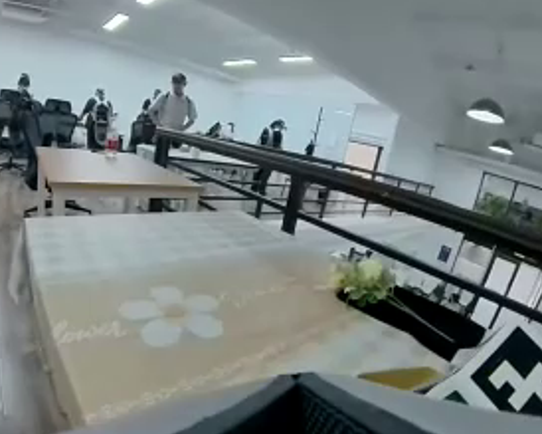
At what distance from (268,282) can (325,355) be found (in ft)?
0.847

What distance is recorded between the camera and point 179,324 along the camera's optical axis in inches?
18.63

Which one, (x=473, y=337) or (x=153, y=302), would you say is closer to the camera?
(x=153, y=302)

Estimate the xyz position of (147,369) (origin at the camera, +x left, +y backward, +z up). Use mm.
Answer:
(168, -361, -203)

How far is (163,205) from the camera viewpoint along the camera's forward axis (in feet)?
7.979

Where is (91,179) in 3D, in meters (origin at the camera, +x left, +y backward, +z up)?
(0.866, -1.336, 0.185)

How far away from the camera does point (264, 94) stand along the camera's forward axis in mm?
6000

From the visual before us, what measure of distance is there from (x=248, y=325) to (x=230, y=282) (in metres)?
0.157

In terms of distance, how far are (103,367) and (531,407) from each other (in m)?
0.441

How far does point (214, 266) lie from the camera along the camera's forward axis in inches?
27.99

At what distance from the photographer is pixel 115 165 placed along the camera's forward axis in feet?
5.935

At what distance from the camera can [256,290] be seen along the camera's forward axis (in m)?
0.639

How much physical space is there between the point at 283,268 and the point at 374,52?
4064mm

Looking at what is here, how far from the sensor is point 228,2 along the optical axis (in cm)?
226.7

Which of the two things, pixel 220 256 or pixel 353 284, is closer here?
pixel 353 284

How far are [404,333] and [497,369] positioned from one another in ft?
1.604

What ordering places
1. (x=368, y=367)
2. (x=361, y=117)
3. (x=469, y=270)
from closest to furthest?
(x=368, y=367)
(x=361, y=117)
(x=469, y=270)

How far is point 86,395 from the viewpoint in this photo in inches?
11.57

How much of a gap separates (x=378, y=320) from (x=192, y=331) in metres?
0.407

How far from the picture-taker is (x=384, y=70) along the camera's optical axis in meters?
4.051

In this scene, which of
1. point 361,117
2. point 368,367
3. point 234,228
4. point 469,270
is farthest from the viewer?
point 469,270

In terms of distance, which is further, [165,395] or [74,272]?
[74,272]

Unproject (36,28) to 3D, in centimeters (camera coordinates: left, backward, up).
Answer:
(458.1, -448.0, 366.6)
